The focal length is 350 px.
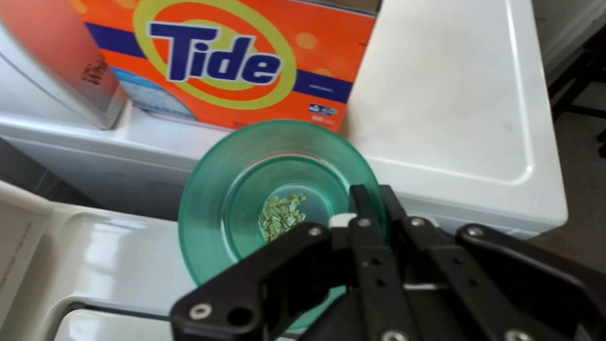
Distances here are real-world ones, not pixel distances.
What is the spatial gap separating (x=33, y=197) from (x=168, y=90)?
0.145 m

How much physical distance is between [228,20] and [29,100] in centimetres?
22.7

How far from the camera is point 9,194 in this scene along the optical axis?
267 mm

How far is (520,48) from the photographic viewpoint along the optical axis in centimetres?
48.6

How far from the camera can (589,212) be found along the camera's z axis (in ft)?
4.450

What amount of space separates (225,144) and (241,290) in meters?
0.112

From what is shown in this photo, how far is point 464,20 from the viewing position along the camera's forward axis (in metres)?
0.500

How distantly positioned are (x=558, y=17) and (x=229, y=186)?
138.8 cm

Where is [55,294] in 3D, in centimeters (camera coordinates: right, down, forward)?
(-21.5, 10.6, 29.9)

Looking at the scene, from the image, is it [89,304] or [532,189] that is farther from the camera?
[532,189]

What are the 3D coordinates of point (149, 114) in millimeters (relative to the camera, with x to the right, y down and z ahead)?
(-170, -62, 378)

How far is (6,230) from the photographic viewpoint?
26.8 centimetres

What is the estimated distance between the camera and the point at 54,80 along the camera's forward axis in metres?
0.305

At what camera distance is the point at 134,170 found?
419 mm

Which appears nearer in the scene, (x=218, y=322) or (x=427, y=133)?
(x=218, y=322)

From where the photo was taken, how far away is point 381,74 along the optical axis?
44.8cm

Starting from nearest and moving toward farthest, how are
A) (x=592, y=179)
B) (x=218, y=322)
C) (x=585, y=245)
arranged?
(x=218, y=322) → (x=585, y=245) → (x=592, y=179)

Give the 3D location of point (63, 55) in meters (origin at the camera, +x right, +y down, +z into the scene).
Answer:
(-0.214, -0.104, 0.308)

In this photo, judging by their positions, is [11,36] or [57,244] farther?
[57,244]

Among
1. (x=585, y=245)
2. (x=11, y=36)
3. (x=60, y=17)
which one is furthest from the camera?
(x=585, y=245)

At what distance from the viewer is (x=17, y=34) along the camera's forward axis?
0.272 m

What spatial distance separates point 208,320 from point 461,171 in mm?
378

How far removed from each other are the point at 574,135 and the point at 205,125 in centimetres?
169.7
